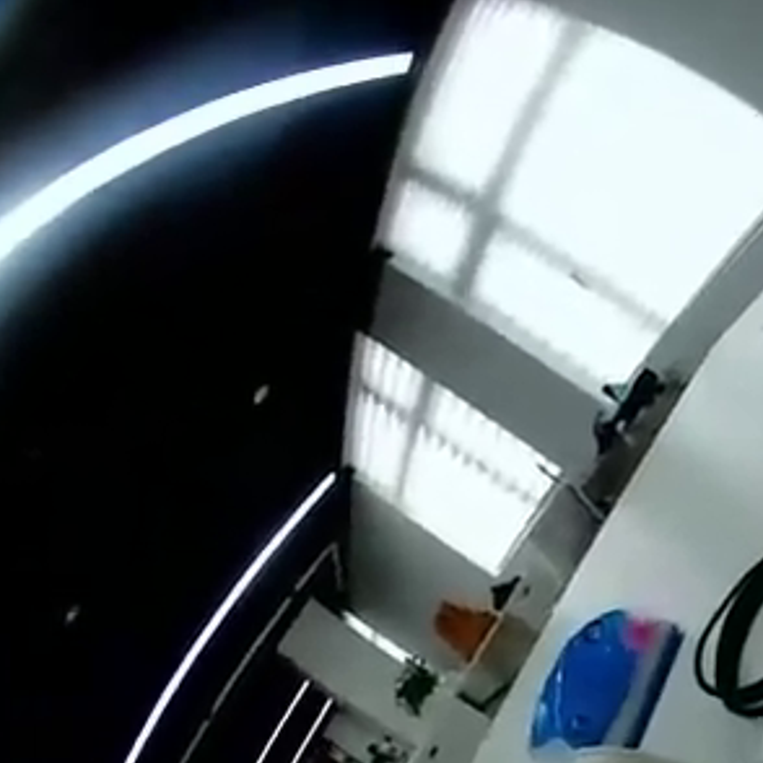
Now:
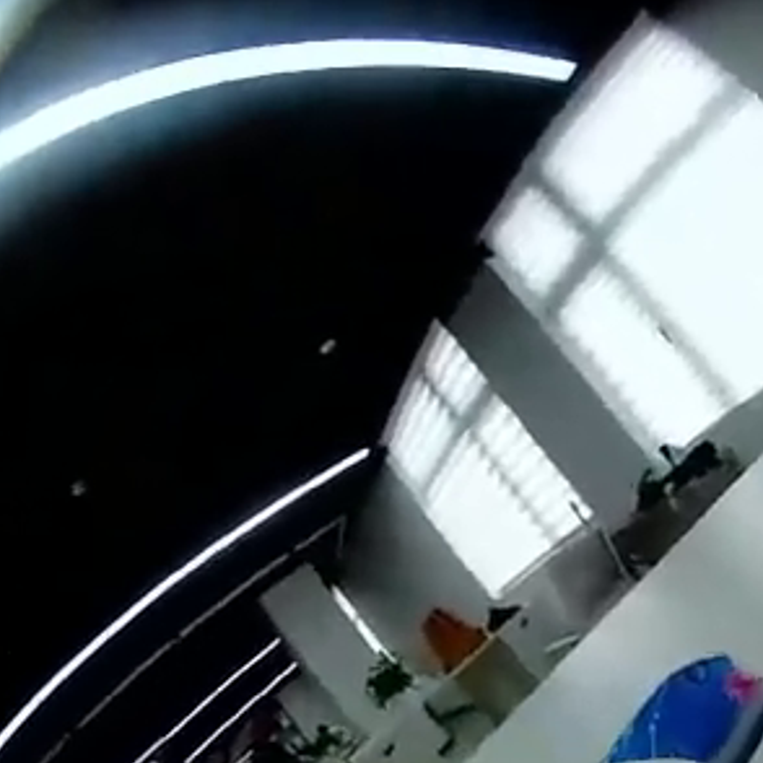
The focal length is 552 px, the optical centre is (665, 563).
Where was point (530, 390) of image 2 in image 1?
[467, 369]
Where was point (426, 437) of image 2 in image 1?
[385, 443]
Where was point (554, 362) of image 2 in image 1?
[480, 336]
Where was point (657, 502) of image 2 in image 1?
[613, 441]
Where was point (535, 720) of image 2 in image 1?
[524, 693]
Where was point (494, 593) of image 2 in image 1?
[493, 570]
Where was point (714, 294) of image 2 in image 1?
[614, 227]
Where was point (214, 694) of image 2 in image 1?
[261, 754]
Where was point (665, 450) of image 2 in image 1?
[608, 390]
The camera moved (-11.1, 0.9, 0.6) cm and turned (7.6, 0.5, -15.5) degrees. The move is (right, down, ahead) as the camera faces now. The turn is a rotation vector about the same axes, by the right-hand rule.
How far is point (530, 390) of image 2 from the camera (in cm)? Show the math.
In image 1: (467, 369)
Lens distortion: too large to triangulate
Estimated depth: about 351.7 cm
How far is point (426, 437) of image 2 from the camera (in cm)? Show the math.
In image 1: (385, 443)
Lens distortion: too large to triangulate
Estimated depth: about 452.2 cm
